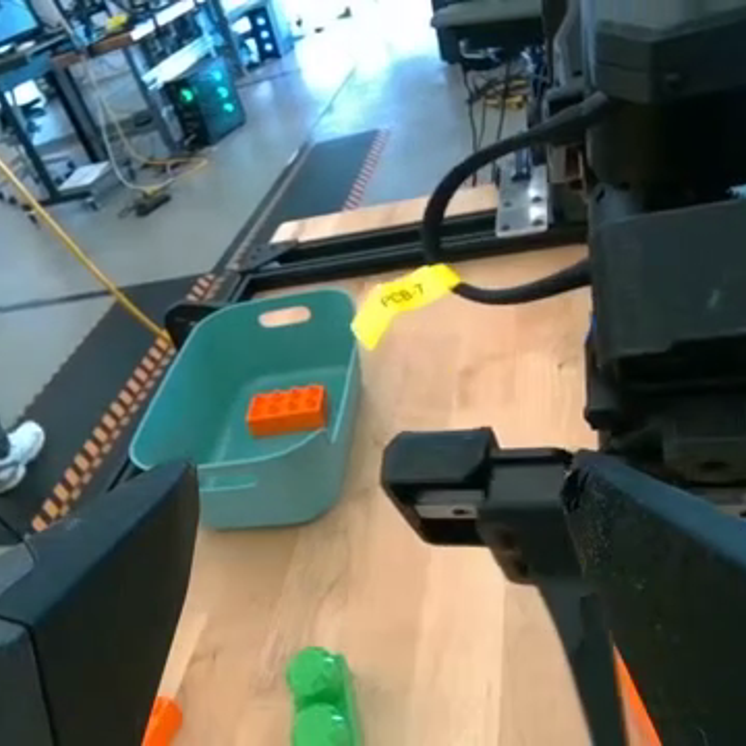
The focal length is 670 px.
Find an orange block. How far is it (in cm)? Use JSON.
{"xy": [289, 411], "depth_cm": 55.1}
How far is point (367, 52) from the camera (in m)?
5.456
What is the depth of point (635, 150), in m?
0.189
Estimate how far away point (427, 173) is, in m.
3.205
